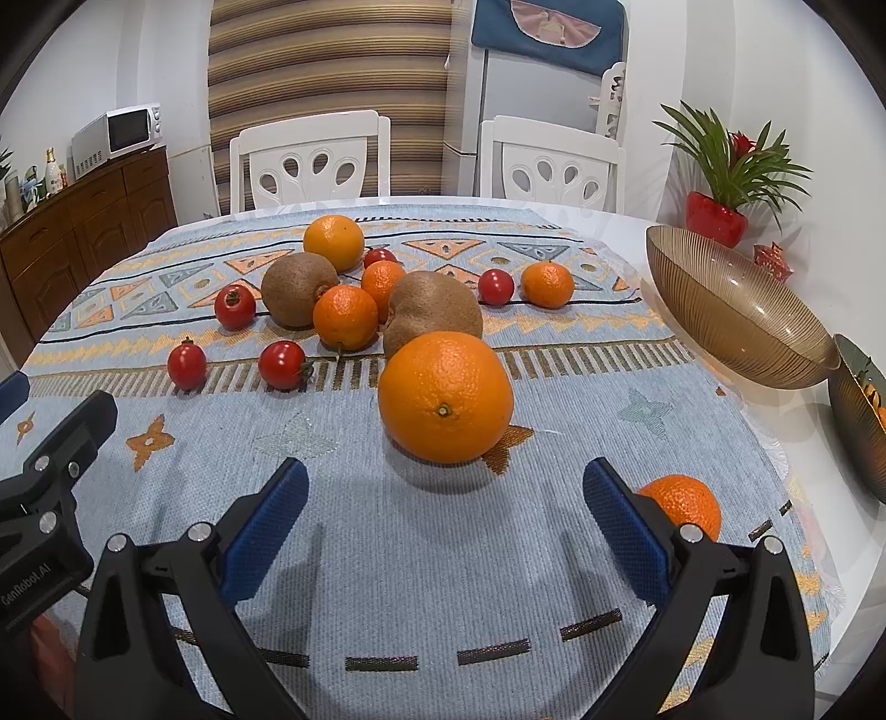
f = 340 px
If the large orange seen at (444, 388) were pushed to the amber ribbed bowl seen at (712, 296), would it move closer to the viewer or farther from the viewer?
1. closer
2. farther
2
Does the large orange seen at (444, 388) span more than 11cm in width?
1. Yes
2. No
2
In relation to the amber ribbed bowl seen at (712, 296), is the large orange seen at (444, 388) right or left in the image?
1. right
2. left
2
